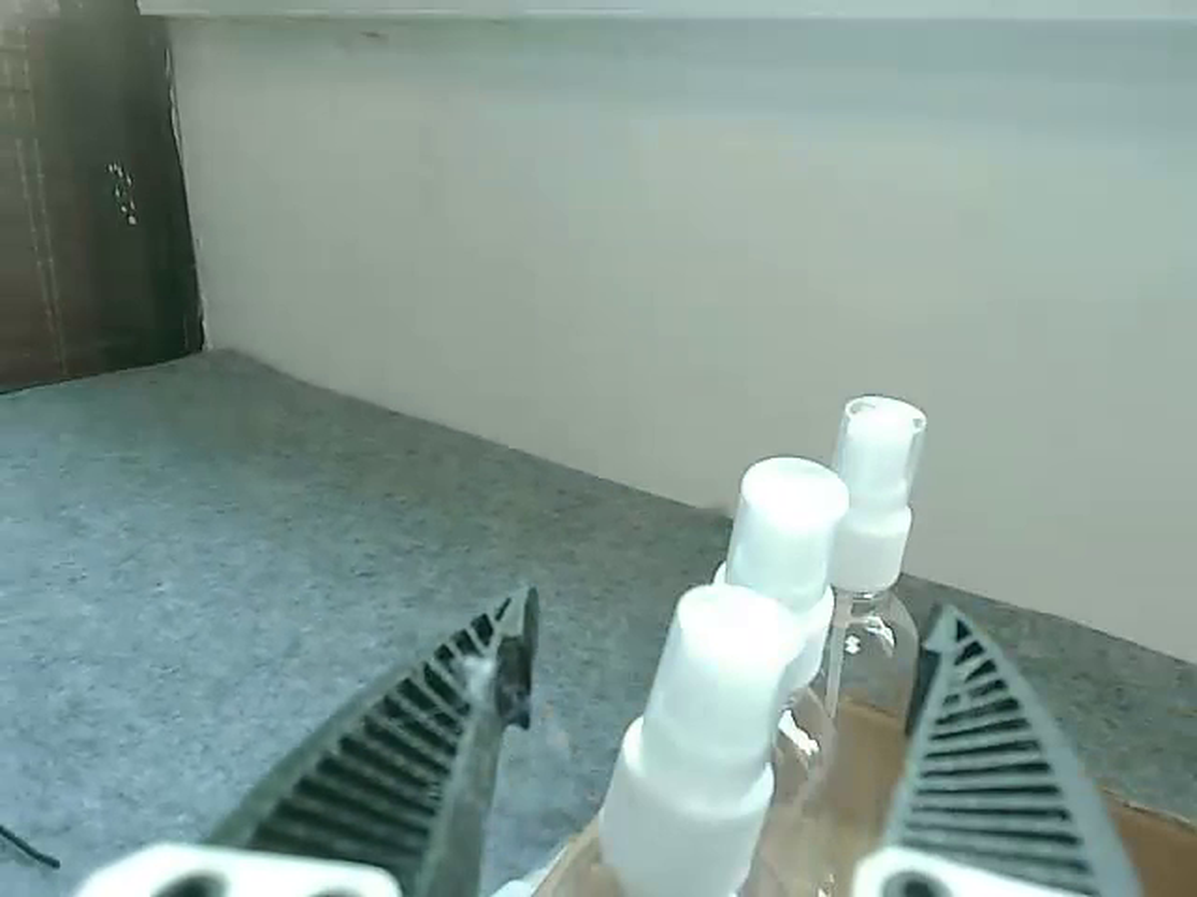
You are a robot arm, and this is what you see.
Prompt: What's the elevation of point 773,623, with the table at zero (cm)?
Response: 14.3 cm

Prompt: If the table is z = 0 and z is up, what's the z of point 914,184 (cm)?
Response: 17.5 cm

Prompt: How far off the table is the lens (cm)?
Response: 20.8 cm

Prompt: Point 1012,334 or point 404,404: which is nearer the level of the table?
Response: point 404,404

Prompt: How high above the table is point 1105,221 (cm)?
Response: 16.8 cm

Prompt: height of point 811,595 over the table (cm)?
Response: 12.8 cm

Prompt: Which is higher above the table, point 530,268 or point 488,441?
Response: point 530,268

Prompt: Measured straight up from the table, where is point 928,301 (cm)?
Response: 12.8 cm

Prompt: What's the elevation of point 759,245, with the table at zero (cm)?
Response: 14.1 cm

